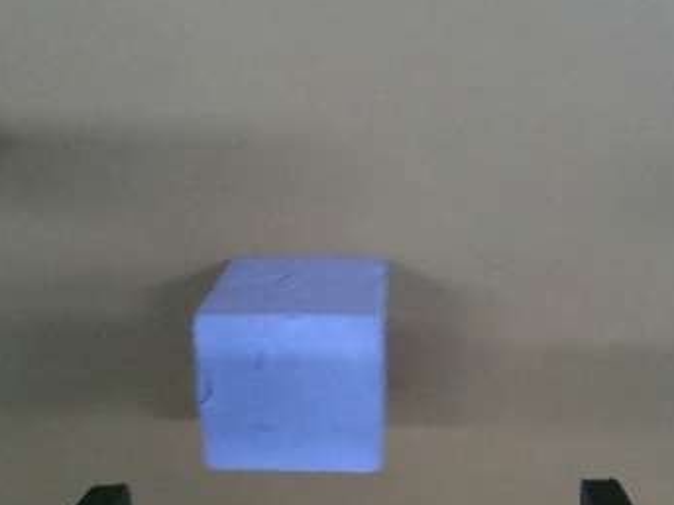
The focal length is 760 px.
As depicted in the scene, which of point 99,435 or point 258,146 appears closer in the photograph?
point 258,146

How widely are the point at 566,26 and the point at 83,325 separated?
0.222 meters

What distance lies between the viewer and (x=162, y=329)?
1.036 feet

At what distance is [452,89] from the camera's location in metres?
0.278

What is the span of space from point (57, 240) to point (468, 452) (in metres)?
0.188

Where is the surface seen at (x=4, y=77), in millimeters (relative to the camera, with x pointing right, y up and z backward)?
(-122, 65, -290)

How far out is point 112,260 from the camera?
309mm

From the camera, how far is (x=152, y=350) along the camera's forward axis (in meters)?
0.319

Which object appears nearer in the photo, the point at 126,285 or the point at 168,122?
the point at 168,122

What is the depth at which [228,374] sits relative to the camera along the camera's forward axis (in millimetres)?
243

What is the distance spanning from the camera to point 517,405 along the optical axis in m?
0.315

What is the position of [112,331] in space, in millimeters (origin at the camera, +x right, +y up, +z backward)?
(-90, -31, -318)

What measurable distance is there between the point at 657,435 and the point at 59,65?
11.07 inches

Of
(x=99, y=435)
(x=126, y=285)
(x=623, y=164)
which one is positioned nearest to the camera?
(x=623, y=164)

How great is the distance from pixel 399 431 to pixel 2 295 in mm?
170

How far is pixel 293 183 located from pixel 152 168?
0.177 feet

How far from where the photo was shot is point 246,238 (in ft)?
0.990

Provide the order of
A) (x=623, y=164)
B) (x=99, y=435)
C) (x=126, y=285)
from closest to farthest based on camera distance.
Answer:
1. (x=623, y=164)
2. (x=126, y=285)
3. (x=99, y=435)

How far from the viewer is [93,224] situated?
0.305 m

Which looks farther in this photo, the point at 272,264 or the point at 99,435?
the point at 99,435

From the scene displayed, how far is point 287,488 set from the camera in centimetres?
33.5

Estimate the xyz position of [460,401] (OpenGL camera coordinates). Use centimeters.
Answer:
(5.2, -6.2, -31.7)
